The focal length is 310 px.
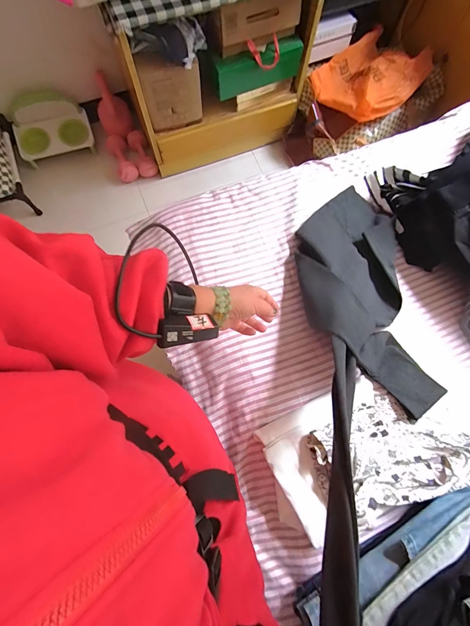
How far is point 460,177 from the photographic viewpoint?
2.191ft

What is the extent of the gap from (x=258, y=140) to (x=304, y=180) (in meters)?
0.884

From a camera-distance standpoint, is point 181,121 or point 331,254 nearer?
point 331,254

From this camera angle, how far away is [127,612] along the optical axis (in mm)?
153

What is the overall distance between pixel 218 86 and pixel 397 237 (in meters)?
0.932

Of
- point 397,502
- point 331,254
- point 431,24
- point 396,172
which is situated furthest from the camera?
point 431,24

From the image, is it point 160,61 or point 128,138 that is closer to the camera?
point 160,61

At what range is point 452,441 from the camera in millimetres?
589

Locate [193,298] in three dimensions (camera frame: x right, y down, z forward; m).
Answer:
(-0.053, -0.019, 0.403)

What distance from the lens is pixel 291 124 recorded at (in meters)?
1.470

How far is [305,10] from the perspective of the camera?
1.067m

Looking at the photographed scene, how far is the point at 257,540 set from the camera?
1.961 feet

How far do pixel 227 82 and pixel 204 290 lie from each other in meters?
1.140

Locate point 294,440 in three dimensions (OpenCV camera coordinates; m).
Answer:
(0.113, 0.244, 0.596)

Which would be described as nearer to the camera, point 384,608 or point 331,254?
point 384,608

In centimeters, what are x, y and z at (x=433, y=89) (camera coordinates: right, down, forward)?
(86.8, -97.9, 136.5)

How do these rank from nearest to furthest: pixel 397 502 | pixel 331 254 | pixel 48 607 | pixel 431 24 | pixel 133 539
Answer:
pixel 48 607 < pixel 133 539 < pixel 397 502 < pixel 331 254 < pixel 431 24

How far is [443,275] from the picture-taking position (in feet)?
2.454

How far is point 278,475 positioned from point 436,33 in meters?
1.941

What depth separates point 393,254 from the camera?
2.461 ft

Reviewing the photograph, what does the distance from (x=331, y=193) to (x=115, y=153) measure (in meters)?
1.226

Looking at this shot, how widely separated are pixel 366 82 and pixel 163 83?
0.849 meters

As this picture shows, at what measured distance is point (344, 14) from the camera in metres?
1.325
